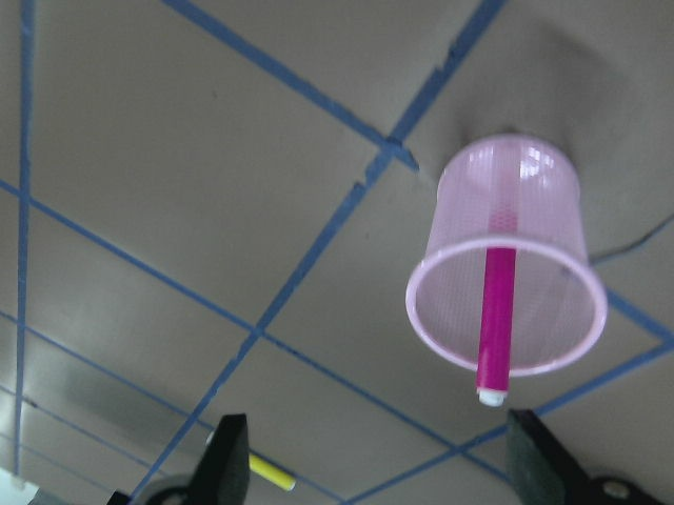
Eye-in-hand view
The camera is separated from pixel (495, 375) by 23 cm.
Pixel (381, 26) sits 26 cm from the camera.
Looking through the camera, pixel (180, 77) is about 31 cm away.
Seen from the camera, pixel (464, 381) lies at a depth of 43 cm.
